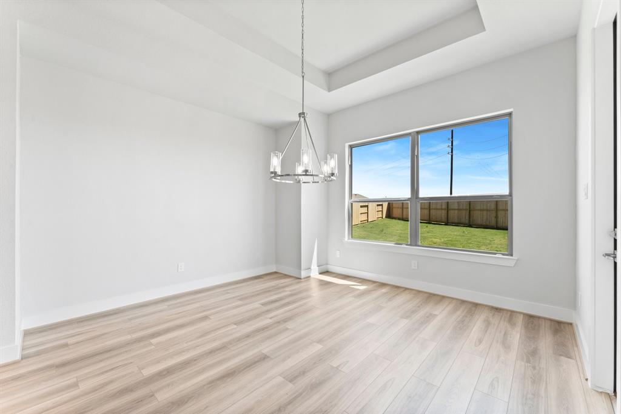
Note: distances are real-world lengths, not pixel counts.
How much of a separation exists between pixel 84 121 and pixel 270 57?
2.19 metres

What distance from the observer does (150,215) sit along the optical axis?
351 cm

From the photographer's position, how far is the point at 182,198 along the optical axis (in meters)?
3.82

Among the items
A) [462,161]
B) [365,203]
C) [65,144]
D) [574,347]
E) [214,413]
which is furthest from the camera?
[365,203]

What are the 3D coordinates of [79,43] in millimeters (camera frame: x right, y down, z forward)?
(-2048, -1451, 2414)

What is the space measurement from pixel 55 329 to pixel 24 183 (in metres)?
1.46

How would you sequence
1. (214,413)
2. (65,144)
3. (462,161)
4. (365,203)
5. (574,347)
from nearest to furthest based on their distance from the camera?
(214,413), (574,347), (65,144), (462,161), (365,203)

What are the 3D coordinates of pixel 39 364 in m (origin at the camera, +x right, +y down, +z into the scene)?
(-2.06, 1.20, 2.07)

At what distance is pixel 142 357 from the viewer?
2.16 m

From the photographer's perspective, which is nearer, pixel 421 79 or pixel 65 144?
pixel 65 144

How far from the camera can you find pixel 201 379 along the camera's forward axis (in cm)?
188

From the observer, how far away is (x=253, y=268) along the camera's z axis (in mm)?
4676

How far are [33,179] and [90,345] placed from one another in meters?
1.73

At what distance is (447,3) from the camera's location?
104 inches

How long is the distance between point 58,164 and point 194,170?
1.47 m

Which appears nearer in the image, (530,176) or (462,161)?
(530,176)

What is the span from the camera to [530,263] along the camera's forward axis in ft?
9.60

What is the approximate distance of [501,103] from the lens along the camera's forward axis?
313cm

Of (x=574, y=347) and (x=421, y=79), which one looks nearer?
(x=574, y=347)

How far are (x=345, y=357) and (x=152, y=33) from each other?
132 inches

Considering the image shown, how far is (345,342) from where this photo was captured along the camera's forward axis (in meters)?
2.39

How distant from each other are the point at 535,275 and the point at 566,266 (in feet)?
0.90

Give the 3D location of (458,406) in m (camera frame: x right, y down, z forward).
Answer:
(0.88, 1.18, 1.61)
